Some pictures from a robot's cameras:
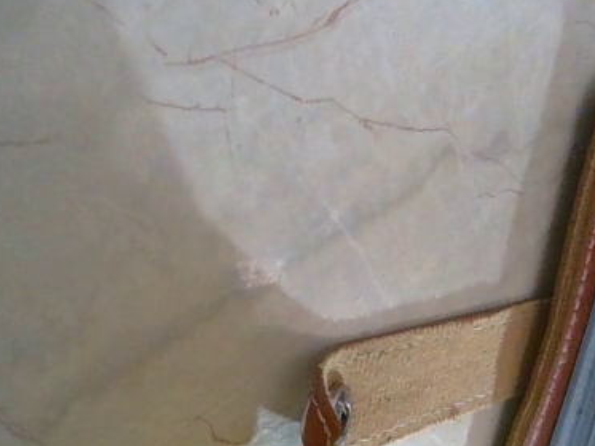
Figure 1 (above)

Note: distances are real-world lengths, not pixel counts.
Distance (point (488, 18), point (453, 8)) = 7 millimeters.
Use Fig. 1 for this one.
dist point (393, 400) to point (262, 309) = 33 millimeters.
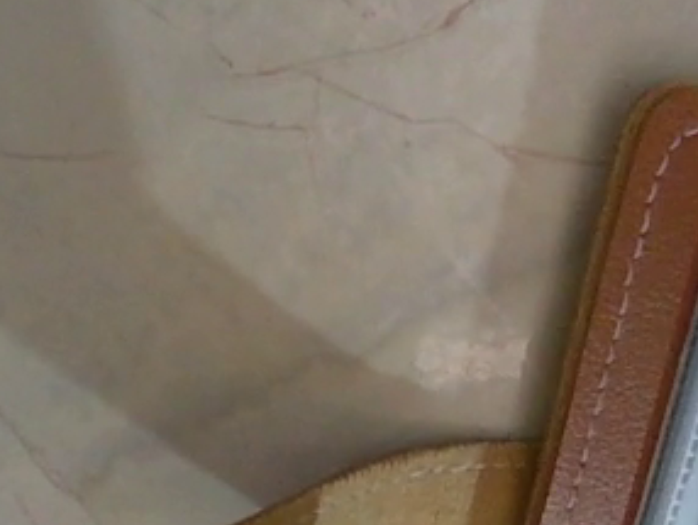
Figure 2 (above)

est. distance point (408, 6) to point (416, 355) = 36 millimeters.
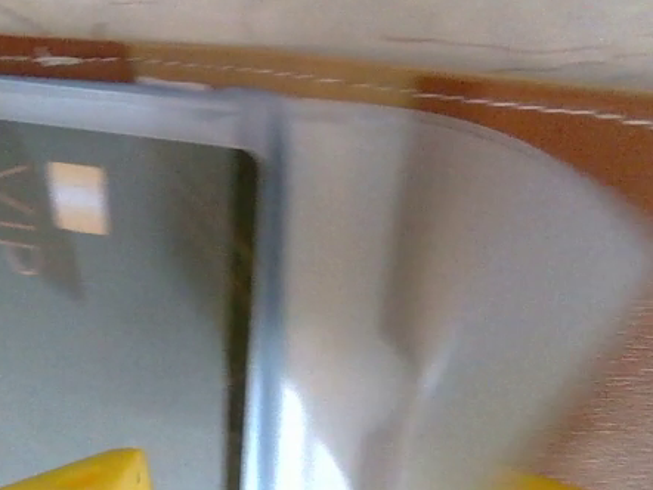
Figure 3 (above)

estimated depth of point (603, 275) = 92 millimeters.
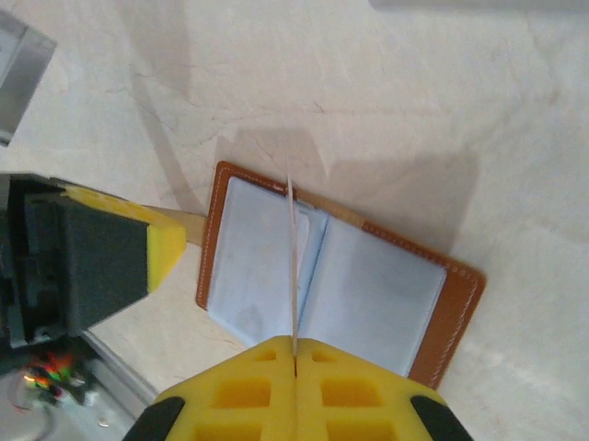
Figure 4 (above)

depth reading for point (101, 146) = 296 millimeters.
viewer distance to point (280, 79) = 193 millimeters.
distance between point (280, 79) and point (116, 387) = 322 millimeters.
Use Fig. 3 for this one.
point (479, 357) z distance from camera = 98 millimeters.
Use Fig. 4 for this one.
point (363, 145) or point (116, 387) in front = Point (363, 145).
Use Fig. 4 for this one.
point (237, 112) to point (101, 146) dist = 150 millimeters.
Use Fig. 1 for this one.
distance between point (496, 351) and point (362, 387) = 30 millimeters.
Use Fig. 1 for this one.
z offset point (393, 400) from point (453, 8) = 21 millimeters.
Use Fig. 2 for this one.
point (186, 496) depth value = 101 millimeters.
